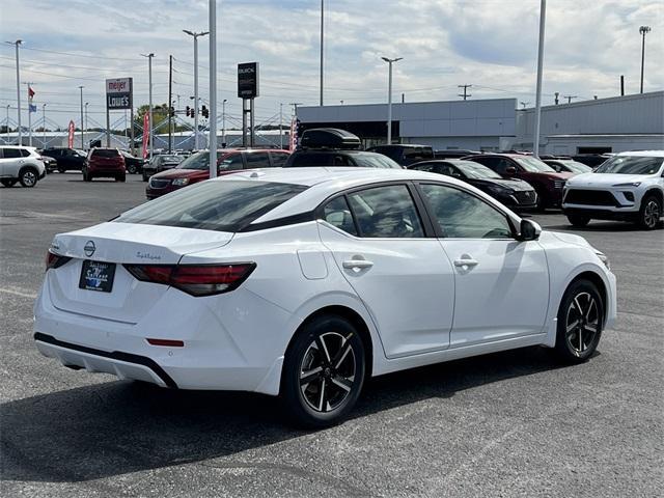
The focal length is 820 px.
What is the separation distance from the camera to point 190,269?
14.5 ft

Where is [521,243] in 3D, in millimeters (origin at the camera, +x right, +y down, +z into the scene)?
(1418, -43, 6156)

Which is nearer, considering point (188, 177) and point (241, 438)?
point (241, 438)

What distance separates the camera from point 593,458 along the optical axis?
450 cm

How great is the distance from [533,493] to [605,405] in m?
1.67

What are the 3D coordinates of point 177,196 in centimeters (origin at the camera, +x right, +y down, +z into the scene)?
(-108, -37, 575)

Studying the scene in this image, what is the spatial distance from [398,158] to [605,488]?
943 inches

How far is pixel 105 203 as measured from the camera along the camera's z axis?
1042 inches

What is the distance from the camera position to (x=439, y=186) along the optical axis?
5914 millimetres

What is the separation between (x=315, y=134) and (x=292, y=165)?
170 centimetres

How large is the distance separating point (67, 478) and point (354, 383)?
176cm

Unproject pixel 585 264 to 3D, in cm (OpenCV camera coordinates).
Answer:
(200, 12, 650)

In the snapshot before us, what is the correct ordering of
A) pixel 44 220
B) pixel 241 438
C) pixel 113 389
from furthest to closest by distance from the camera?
pixel 44 220
pixel 113 389
pixel 241 438

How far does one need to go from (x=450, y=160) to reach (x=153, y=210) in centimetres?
1716

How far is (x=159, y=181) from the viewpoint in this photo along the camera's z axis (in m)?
22.3

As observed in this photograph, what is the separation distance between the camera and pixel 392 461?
4395mm

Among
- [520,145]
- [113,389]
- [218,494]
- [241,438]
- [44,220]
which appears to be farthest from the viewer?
[520,145]

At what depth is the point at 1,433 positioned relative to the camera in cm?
480

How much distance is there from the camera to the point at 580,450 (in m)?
4.61

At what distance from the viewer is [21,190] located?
114ft

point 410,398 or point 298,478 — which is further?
point 410,398

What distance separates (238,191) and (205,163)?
1844 cm

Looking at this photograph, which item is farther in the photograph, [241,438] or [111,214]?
[111,214]
